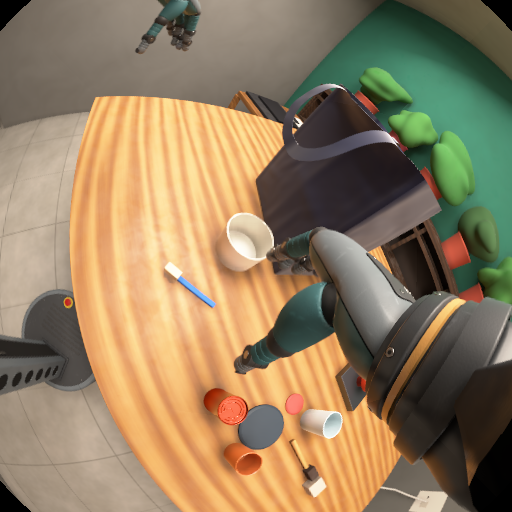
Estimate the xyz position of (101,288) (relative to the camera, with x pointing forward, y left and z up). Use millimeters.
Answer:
(299, 283, -59)

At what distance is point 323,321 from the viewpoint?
0.299ft

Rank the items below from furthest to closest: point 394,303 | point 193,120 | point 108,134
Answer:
point 193,120, point 108,134, point 394,303

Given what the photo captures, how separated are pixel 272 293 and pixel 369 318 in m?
0.43

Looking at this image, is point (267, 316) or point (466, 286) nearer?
point (267, 316)

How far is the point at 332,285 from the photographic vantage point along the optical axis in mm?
96

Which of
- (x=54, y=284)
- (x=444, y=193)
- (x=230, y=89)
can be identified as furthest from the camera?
(x=230, y=89)

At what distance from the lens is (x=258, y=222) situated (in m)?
0.47

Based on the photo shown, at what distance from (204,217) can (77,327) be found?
0.73 metres

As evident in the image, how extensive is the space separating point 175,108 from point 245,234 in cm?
59.1

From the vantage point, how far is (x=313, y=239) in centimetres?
13.0

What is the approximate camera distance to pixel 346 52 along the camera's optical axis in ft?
4.17

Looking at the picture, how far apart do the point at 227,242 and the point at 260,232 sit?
0.11m

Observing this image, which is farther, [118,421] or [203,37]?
[203,37]

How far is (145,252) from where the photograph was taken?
14.65 inches

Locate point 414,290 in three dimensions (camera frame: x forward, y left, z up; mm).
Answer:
(1316, -1298, -282)

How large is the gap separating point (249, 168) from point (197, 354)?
0.58 meters

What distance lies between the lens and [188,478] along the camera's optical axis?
8.25 inches

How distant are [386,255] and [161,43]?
257.5 cm

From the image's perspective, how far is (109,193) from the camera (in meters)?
0.37

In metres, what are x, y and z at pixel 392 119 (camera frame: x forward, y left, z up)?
(1.036, -1.004, 1.004)

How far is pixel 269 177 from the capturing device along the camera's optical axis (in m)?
0.56

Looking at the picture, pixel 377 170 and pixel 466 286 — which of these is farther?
pixel 466 286
